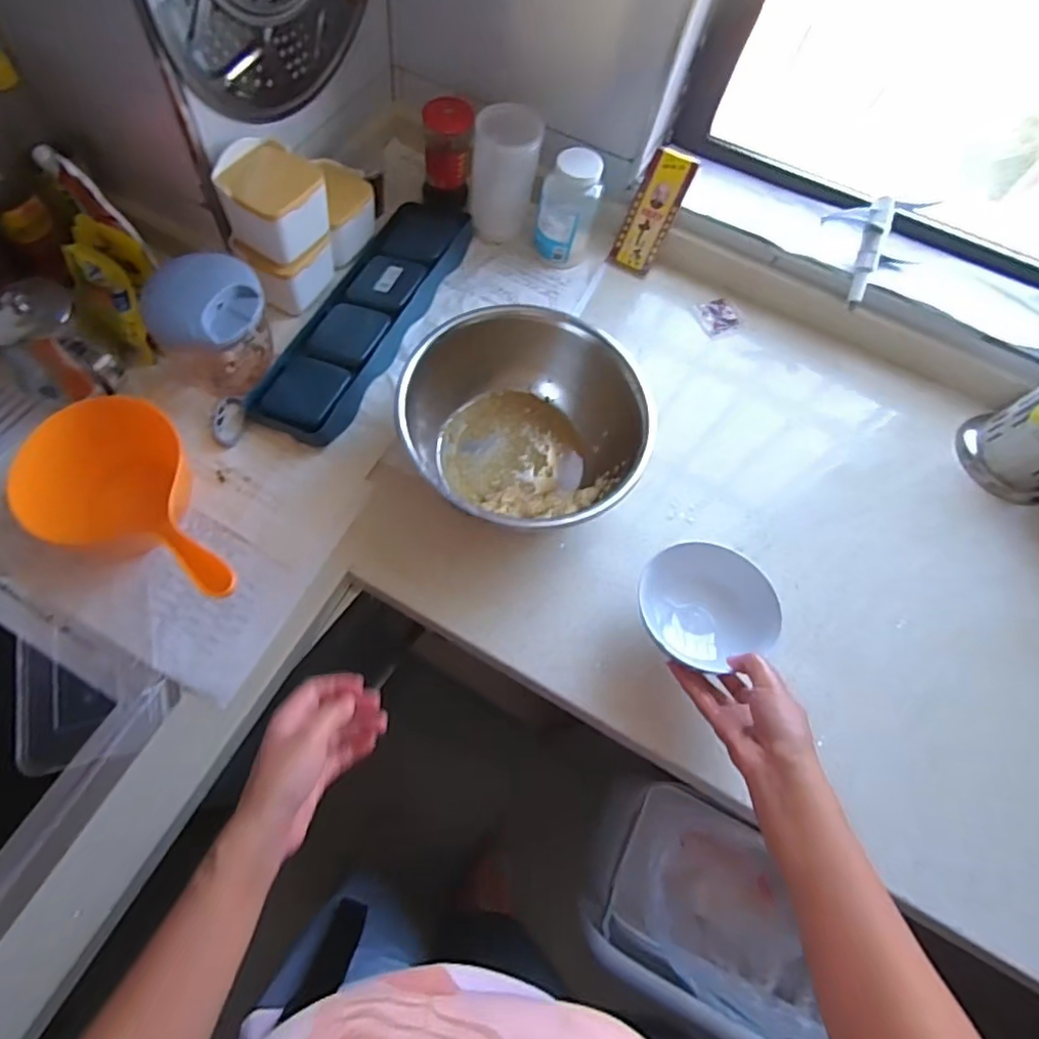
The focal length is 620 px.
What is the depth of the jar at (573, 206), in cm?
79.6
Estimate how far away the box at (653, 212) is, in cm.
80.6
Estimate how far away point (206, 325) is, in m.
0.64
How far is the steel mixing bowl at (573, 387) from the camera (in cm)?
65.9
